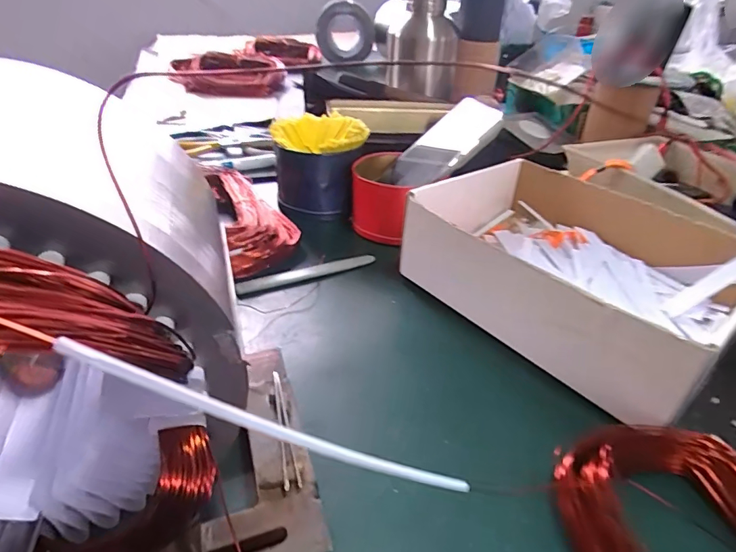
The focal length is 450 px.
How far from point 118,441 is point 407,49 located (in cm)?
79.2

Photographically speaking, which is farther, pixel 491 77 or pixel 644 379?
pixel 491 77

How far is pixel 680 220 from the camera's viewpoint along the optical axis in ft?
1.24

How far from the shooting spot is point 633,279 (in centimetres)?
38.3

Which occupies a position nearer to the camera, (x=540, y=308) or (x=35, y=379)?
(x=35, y=379)

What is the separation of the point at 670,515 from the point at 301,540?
19.1cm

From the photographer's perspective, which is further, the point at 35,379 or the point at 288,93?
the point at 288,93

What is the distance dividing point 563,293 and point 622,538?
0.14 m

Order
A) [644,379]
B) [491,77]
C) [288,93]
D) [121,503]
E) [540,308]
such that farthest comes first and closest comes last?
1. [288,93]
2. [491,77]
3. [540,308]
4. [644,379]
5. [121,503]

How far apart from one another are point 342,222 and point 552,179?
0.23 metres

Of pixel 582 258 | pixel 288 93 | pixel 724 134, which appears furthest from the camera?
pixel 288 93

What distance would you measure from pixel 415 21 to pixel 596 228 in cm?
52.2

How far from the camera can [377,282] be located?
0.42 metres

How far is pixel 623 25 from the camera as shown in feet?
2.31

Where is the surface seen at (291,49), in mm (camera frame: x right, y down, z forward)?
(-215, -648, 1300)

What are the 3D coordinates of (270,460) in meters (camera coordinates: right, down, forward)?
(-0.049, 0.094, 0.234)

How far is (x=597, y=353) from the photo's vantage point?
0.925ft

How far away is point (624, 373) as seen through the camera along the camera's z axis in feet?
0.89

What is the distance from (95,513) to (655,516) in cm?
25.8

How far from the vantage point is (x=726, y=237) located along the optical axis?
13.96 inches

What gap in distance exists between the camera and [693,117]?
27.74 inches

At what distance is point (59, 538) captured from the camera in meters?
0.17

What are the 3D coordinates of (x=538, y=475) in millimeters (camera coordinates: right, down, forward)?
(102, 119, 264)
